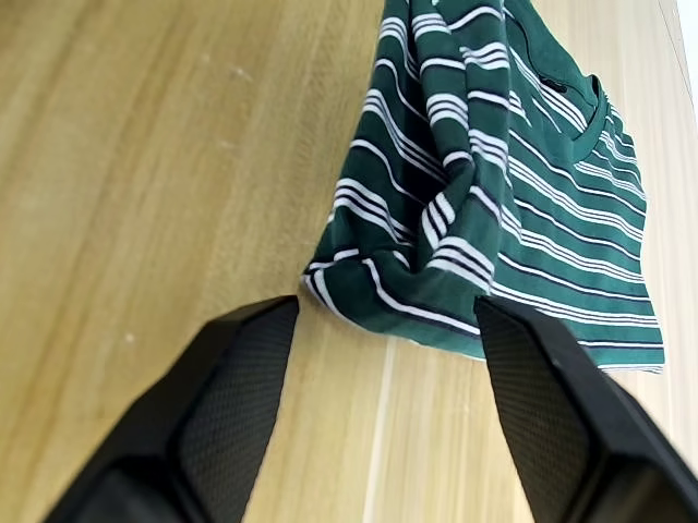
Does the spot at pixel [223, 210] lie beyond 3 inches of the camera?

yes

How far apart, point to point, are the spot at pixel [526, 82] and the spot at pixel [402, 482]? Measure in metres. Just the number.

0.25

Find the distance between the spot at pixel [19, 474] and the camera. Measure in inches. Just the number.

3

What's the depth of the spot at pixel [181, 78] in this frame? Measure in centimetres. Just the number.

11

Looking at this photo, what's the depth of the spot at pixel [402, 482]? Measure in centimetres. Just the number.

15

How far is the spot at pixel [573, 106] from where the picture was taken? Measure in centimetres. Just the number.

25

